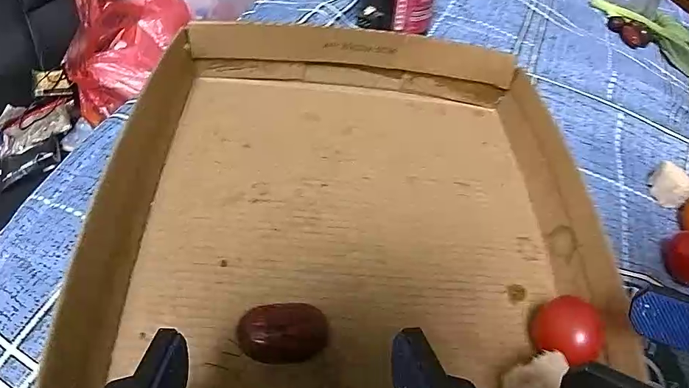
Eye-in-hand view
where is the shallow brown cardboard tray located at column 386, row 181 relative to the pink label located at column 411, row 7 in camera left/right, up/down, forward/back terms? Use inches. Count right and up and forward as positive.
(-1.6, -5.3, -2.9)
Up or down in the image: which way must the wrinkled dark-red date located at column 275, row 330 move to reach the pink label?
up
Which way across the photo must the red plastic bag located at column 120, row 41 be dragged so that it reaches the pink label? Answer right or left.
right
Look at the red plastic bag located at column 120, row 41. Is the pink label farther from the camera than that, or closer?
closer
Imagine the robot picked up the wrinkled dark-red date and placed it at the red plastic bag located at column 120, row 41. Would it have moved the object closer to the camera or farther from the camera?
farther
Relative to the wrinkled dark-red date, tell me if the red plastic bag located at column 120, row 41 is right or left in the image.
left
